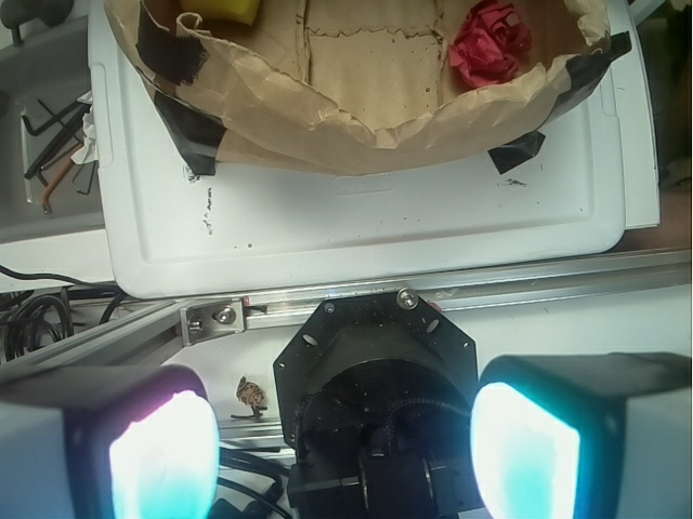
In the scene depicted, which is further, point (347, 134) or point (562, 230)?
point (562, 230)

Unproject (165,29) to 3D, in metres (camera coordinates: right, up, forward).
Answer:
(-0.070, 0.100, 0.144)

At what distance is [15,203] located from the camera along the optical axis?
0.999 feet

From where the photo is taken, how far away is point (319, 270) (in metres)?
0.278

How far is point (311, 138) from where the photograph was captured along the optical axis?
0.166m

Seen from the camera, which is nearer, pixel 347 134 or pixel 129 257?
pixel 347 134

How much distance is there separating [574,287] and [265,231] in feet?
0.830

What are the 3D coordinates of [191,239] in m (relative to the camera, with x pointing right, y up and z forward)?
(-0.107, 0.019, 0.275)

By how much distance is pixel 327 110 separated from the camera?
15.2 centimetres

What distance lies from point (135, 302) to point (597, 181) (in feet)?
1.295

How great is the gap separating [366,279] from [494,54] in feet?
0.593

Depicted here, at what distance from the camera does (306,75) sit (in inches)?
10.76

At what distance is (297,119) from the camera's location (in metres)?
0.157

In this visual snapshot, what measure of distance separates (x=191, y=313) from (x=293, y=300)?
0.255ft

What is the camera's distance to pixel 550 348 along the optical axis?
0.286 m

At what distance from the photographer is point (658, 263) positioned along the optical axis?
0.936 ft

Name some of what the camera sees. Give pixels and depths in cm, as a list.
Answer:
- white tray [368, 231]: 27.8 cm
- brown paper bag [357, 123]: 15.0 cm

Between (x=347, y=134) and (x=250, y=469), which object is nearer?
(x=347, y=134)
